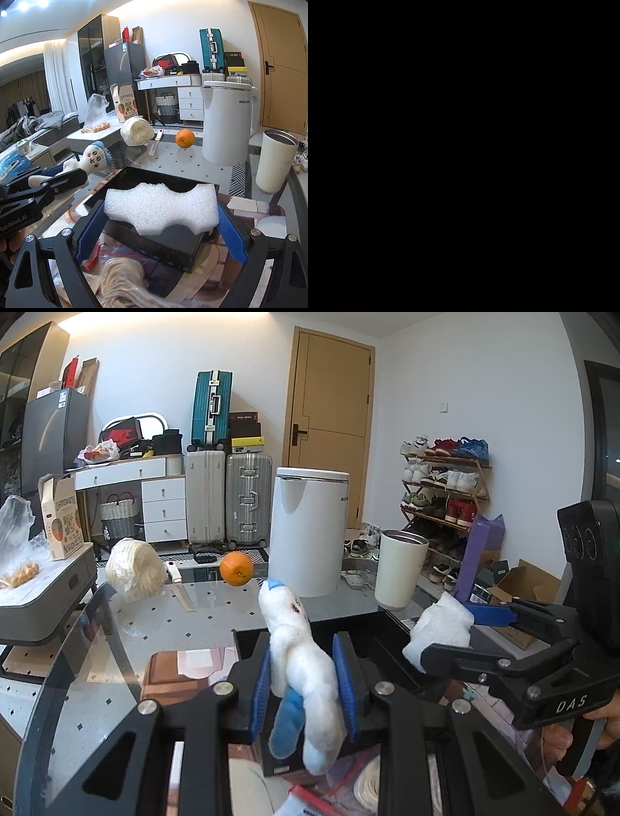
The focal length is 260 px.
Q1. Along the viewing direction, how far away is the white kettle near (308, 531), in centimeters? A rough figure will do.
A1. 43

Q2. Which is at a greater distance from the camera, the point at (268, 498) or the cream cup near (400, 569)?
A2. point at (268, 498)

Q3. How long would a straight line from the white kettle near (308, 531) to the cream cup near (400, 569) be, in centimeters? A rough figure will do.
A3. 16

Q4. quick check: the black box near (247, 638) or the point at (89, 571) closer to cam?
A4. black box near (247, 638)

